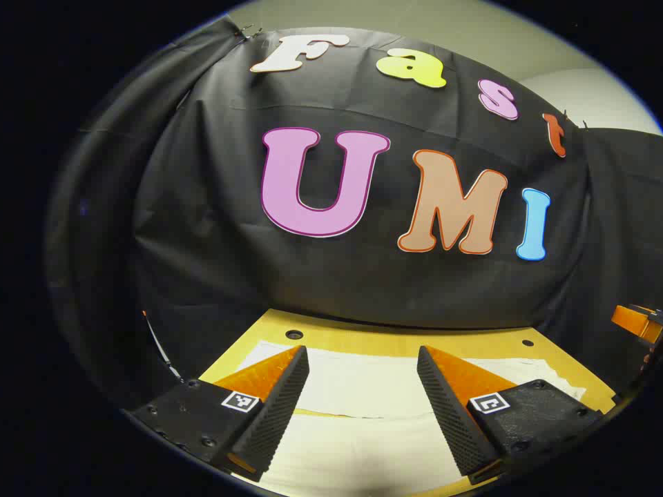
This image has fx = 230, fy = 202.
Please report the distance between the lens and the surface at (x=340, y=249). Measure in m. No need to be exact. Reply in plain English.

Roughly 0.51 metres.

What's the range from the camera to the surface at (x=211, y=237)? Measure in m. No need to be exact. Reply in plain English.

Around 0.55 metres.

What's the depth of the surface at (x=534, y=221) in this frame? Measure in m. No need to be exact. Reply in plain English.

It's 0.39 metres away.

